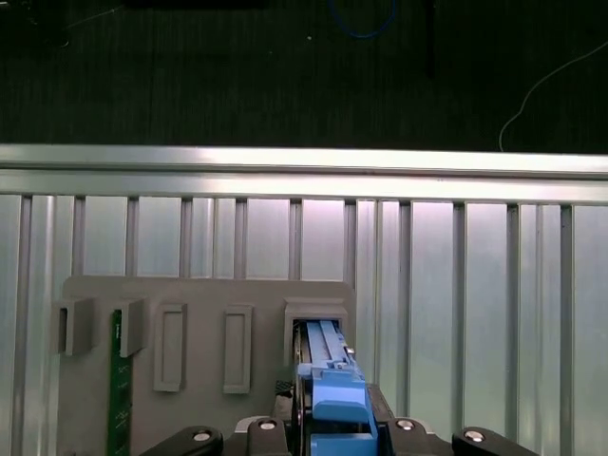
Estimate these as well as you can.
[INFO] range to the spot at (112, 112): 42.2 in
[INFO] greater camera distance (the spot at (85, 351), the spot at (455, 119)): the spot at (455, 119)
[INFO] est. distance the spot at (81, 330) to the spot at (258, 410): 5.2 in
